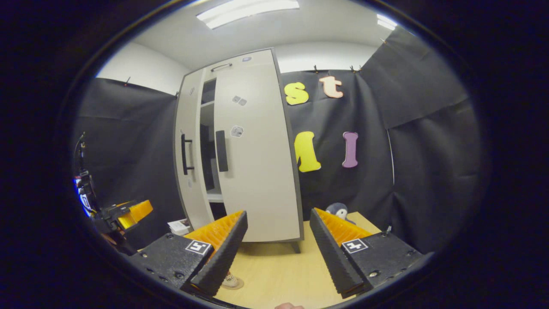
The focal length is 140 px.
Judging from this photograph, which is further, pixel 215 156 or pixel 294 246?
pixel 215 156

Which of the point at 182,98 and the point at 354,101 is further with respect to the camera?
the point at 354,101

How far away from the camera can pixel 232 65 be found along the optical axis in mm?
480

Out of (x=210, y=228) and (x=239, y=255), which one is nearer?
(x=210, y=228)

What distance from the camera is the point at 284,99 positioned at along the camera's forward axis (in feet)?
1.448

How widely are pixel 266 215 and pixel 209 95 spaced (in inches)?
29.35

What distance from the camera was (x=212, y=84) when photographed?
1.752 feet

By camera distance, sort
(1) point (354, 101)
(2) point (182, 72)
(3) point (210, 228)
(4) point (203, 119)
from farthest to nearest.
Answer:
(2) point (182, 72), (1) point (354, 101), (4) point (203, 119), (3) point (210, 228)

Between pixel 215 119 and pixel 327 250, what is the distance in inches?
20.23

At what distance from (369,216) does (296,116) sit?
43.79 inches

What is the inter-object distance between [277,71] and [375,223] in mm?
1412

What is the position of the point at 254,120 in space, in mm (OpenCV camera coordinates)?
(-70, -141, 439)

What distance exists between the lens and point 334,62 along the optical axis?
955mm

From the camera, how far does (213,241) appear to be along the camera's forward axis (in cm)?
7.9

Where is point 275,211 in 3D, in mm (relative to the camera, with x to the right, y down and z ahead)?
(1, 203, 425)

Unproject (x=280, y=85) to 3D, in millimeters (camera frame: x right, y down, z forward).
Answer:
(18, -300, 443)

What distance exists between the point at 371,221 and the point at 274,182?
3.534 feet

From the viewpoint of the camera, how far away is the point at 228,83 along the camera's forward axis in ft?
1.523

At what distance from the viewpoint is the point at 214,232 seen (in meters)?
0.093

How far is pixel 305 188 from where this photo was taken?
95.1 centimetres

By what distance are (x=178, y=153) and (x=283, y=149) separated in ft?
1.395

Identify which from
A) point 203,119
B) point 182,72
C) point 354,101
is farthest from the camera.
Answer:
point 182,72

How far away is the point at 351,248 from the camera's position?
6.0cm
